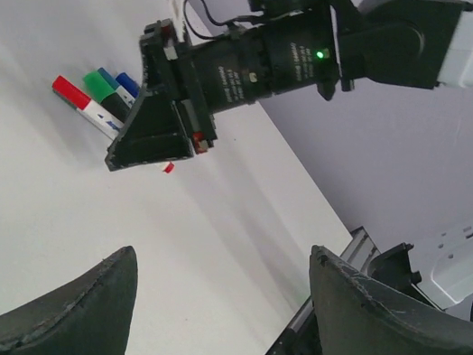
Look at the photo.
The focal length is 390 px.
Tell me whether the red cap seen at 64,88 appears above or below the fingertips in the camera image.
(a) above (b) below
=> (a) above
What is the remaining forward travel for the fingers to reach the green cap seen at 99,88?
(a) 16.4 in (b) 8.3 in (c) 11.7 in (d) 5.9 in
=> (c) 11.7 in
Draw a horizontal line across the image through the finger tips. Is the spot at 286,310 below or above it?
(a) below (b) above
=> (a) below
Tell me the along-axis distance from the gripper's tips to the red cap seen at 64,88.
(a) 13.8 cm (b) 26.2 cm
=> (b) 26.2 cm
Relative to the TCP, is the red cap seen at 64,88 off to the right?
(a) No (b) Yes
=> (a) No
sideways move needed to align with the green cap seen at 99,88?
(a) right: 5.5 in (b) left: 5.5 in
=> (b) left: 5.5 in
